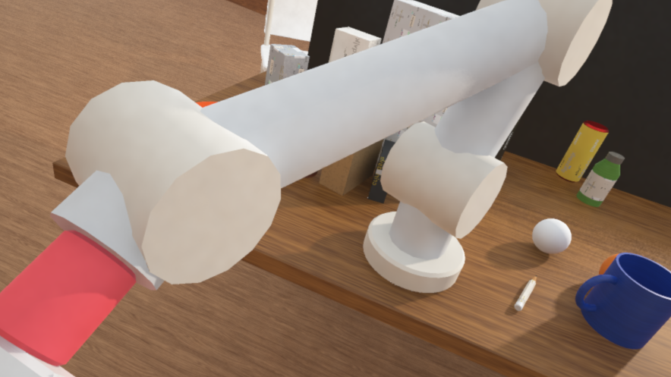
The estimated depth of the mug located at x=629, y=301 from the camera is 532 millimetres.
In camera coordinates, the pencil located at x=525, y=294 has a depth of 588 millimetres.
distance from the pencil located at x=525, y=294 to the ball located at x=551, y=236 is roughly 135 millimetres
